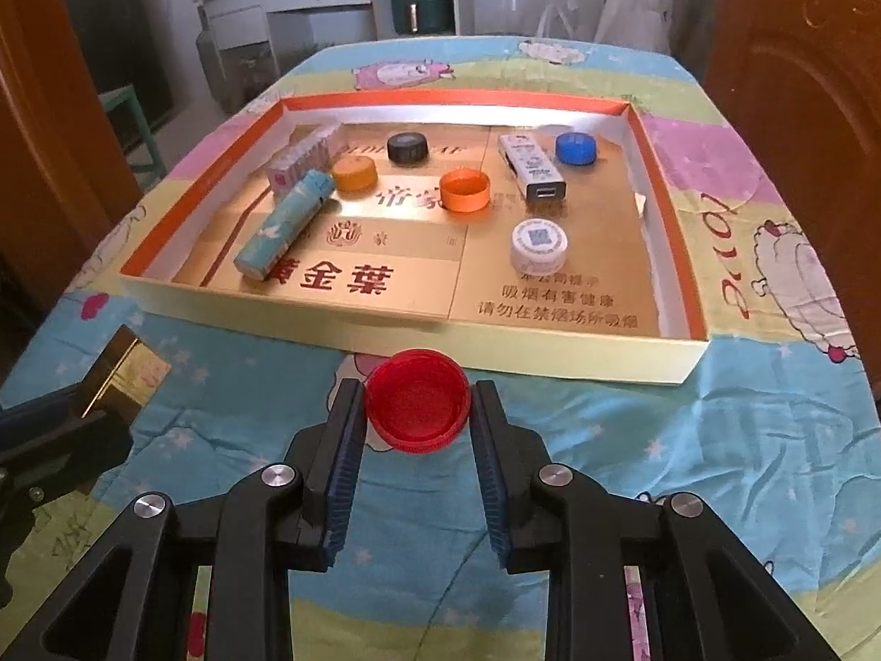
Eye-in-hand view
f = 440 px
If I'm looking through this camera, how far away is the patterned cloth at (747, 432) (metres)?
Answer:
0.141
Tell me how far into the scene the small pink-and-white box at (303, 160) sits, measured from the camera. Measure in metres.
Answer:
0.289
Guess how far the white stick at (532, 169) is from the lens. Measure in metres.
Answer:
0.254
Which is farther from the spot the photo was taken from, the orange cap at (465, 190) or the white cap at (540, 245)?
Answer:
orange cap
